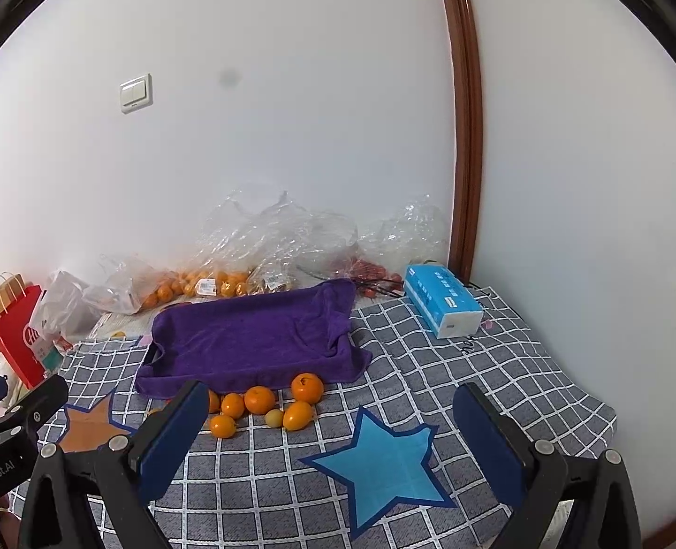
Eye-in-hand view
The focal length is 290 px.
**Give me the range from the camera to pixel x=489, y=347. Measure in centimetres. Number only.**
42.1

**How much extra distance from the camera does pixel x=195, y=208 have compared with pixel x=193, y=332? Measure in centimetres. Number only.**
13.6

**How far is pixel x=525, y=213 from me, looking through this camera? Measure in centimetres. Number only.**
50.0

**Of the two, pixel x=147, y=258 and pixel x=442, y=456, which is closest to the camera?**
pixel x=442, y=456

**What's the z-distance of pixel x=242, y=233 from the camera? Measure in centimetres. Number only.**
61.8

**Roughly how far is pixel x=442, y=456 from pixel x=195, y=208 in the actual scene? Measure in centimetres. Number only.**
68.8

**distance from pixel x=147, y=258 to pixel x=193, y=332? Measure in centimetres. Number only.**
32.1

